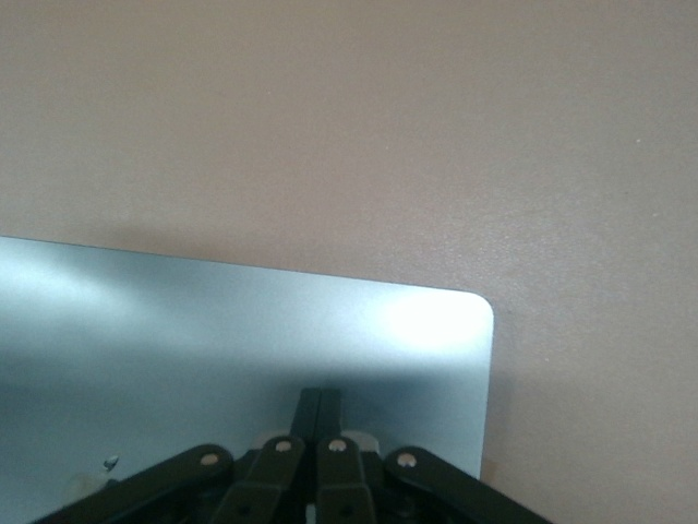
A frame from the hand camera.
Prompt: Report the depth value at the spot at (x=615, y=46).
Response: In camera coordinates, the spot at (x=615, y=46) has a depth of 179 mm.

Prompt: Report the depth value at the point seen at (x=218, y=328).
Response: Along the camera's viewing axis, the point seen at (x=218, y=328) is 178 mm out.

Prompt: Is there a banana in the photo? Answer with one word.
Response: No

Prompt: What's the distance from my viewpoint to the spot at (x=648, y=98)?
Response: From the look of it, the spot at (x=648, y=98) is 172 mm from the camera.

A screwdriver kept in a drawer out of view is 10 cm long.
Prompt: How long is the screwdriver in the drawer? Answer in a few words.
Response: 10 cm

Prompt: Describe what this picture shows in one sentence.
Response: A black gripper is positioned over a flat, shiny silver panel with a rounded corner, which lies on a plain beige-brown surface.

